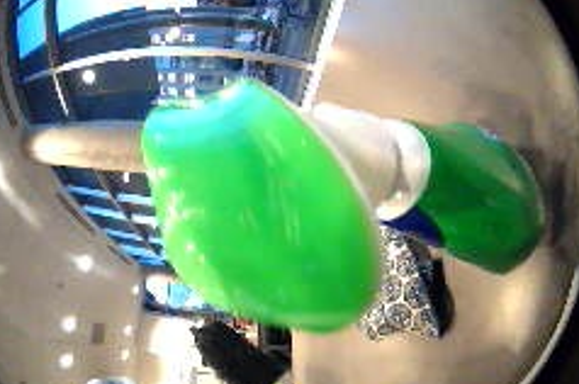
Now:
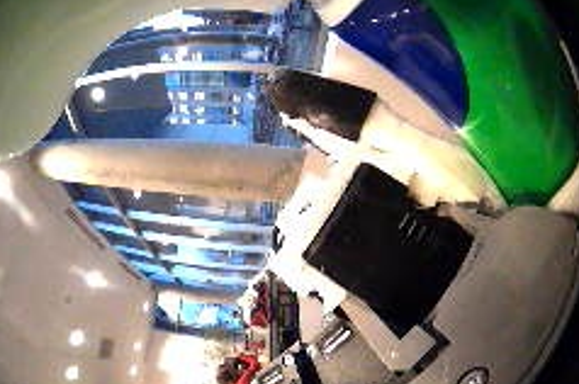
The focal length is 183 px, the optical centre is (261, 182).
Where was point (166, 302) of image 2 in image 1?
[156, 285]
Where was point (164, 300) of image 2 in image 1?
[153, 283]
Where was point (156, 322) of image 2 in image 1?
[146, 305]
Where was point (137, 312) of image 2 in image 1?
[127, 296]
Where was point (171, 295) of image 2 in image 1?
[160, 278]
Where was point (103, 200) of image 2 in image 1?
[93, 183]
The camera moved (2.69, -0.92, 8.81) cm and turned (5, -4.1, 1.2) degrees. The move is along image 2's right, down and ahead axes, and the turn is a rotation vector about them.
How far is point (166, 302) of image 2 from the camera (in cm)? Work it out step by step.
Same point in image 1: (156, 285)
Lens distortion: too large to triangulate
Estimated depth ≈ 475.9 cm
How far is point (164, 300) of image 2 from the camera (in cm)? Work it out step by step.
Same point in image 1: (153, 283)
Lens distortion: too large to triangulate
Estimated depth ≈ 479.1 cm
